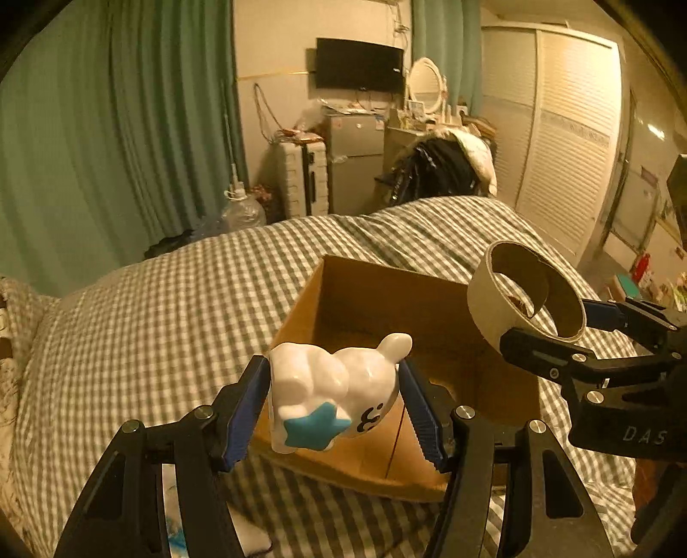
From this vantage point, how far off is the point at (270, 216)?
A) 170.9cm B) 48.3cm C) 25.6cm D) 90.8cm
A
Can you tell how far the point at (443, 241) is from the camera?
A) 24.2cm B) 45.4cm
B
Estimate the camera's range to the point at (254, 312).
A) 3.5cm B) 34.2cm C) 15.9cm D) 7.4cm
B
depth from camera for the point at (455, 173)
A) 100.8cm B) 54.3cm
A
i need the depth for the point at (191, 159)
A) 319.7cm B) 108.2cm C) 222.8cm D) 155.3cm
D
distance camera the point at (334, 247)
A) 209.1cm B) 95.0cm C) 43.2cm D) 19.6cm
C
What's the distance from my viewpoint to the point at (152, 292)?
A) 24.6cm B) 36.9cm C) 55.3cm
B
